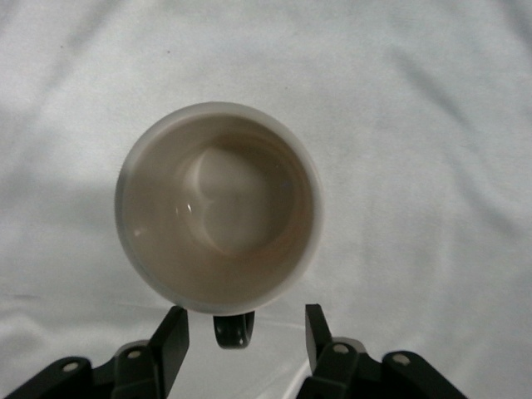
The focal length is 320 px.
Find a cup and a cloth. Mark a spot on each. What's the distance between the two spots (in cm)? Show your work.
Cup: pixel (219, 197), depth: about 20.4 cm
Cloth: pixel (405, 99), depth: about 21.4 cm
Gap in the image plane: about 13.9 cm
Depth gap = 21.4 - 20.4 = 1.0 cm
Straight-line distance = sqrt(gap in the image plane^2 + depth gap^2) = sqrt(13.9^2 + 1.0^2) = 13.9 cm
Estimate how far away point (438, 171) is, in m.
0.216
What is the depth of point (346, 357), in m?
0.108
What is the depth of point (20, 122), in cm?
22.5
